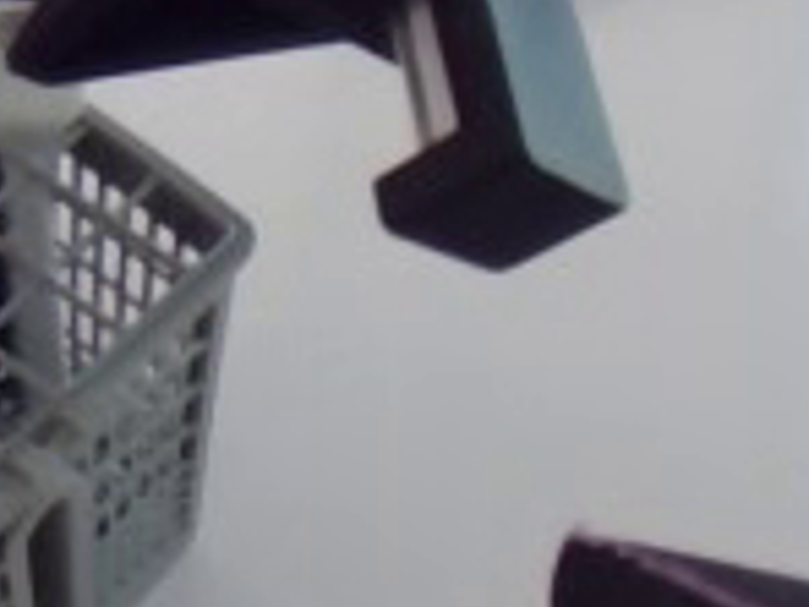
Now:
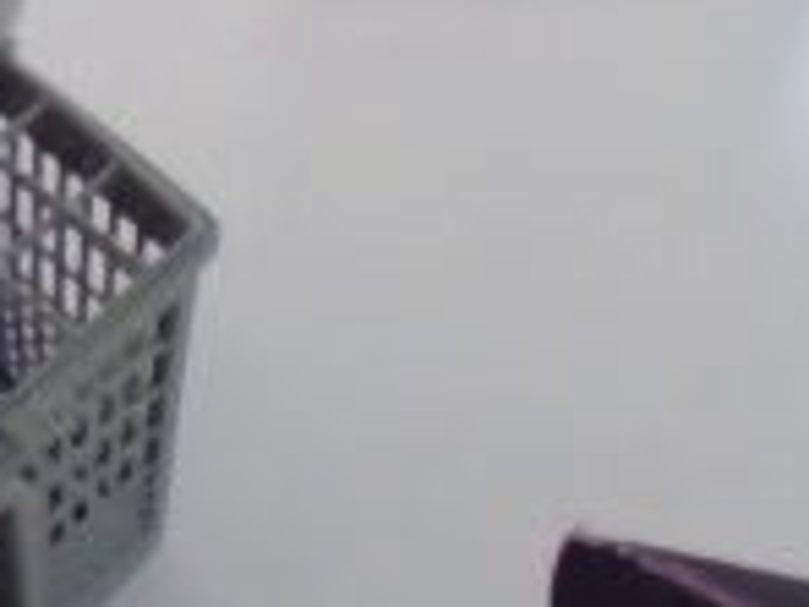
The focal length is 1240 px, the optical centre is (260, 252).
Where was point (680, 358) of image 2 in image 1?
[706, 391]
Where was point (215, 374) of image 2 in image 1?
[252, 401]
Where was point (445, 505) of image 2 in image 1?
[473, 531]
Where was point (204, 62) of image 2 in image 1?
[246, 100]
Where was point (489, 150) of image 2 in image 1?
hidden
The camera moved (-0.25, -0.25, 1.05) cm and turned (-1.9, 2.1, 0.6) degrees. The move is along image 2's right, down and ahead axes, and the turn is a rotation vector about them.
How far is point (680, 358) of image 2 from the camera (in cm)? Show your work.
In image 1: (706, 391)
Lens distortion: too large to triangulate
Depth by eye ≈ 35.9 cm
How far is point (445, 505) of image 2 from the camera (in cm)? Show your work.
In image 1: (473, 531)
Lens distortion: too large to triangulate
Depth by eye ≈ 31.9 cm
